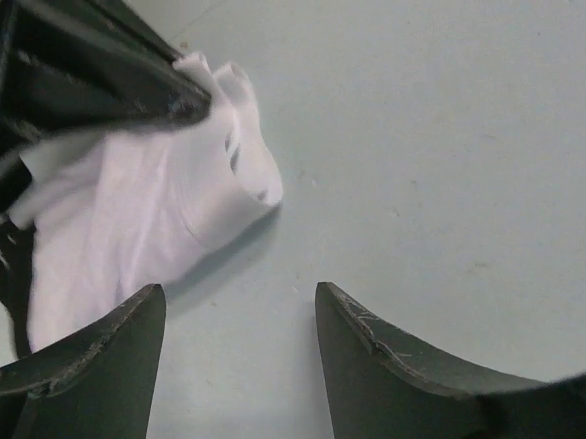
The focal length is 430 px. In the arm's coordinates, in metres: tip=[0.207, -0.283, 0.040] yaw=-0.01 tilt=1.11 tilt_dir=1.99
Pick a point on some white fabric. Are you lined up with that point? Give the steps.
White fabric: pixel (154, 202)
Where the gripper would land, going straight down: (285, 292)
Gap right in the image ≈ -0.051 m
Gap up in the image ≈ 0.039 m
Image right, in the arm's axes = (cos(yaw), sin(yaw)) = (cos(-0.01), sin(-0.01)) = (1.000, -0.010)
Image up, in the arm's axes = (-sin(yaw), cos(yaw)) = (0.010, 1.000)
Move = gap right · image right + gap up · image up = -0.051 · (1.000, -0.010) + 0.039 · (0.010, 1.000) = (-0.051, 0.040) m
Target = tip + move = (0.207, -0.283) + (-0.051, 0.040) = (0.156, -0.243) m
Distance to move = √((-0.051)² + 0.040²) = 0.065 m
Lined up (within 0.02 m)? 0.065 ≥ 0.02, so no
